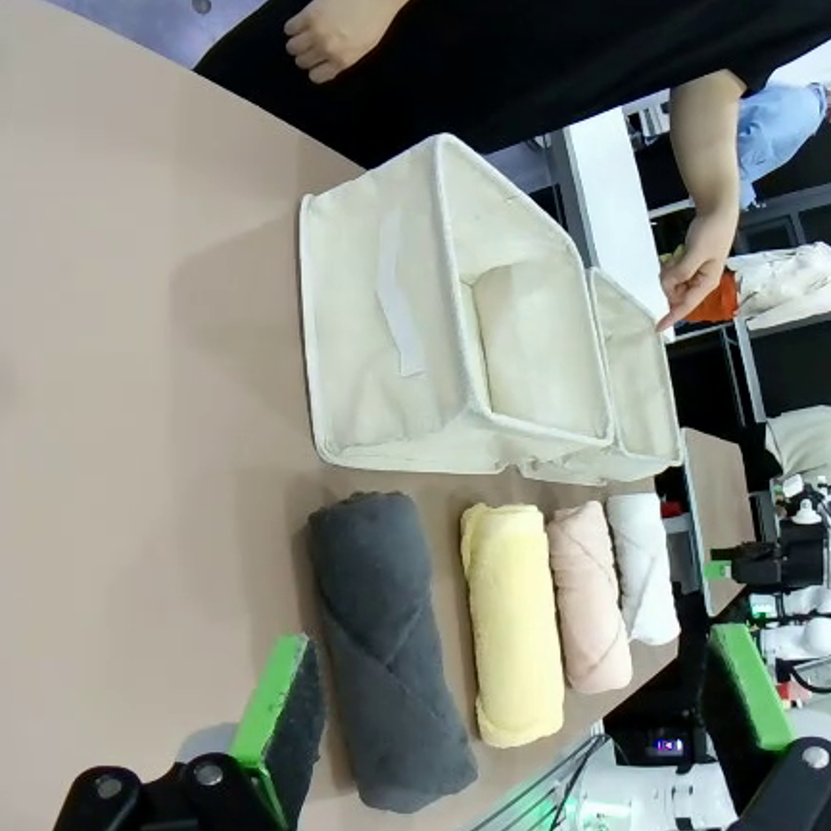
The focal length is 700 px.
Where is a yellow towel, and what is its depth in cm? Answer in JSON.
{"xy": [519, 707], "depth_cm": 56.6}
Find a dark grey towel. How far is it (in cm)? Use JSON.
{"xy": [403, 730], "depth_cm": 40.9}
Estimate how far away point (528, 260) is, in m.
0.688
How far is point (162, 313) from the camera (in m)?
0.379
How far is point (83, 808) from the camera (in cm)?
8.1
